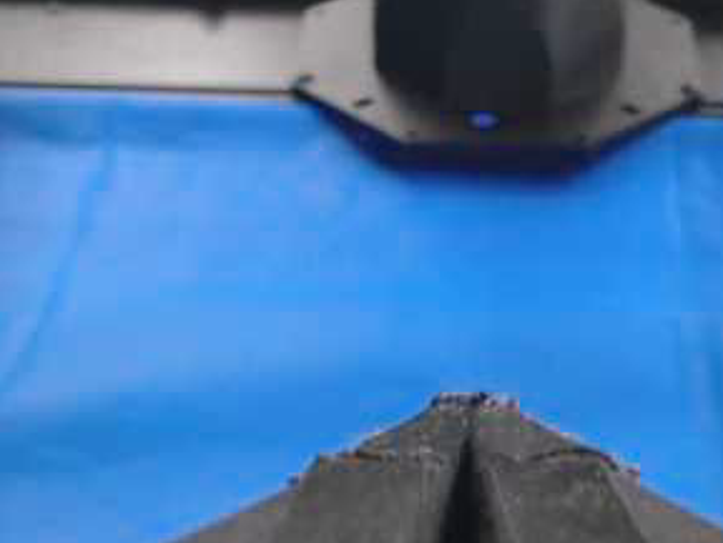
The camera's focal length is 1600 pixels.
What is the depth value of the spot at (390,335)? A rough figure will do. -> 0.63 meters
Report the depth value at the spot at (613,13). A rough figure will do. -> 0.77 meters
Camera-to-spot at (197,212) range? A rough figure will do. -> 0.71 meters
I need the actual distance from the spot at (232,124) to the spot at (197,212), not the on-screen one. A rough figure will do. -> 0.09 meters
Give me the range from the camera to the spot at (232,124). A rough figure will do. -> 0.79 meters
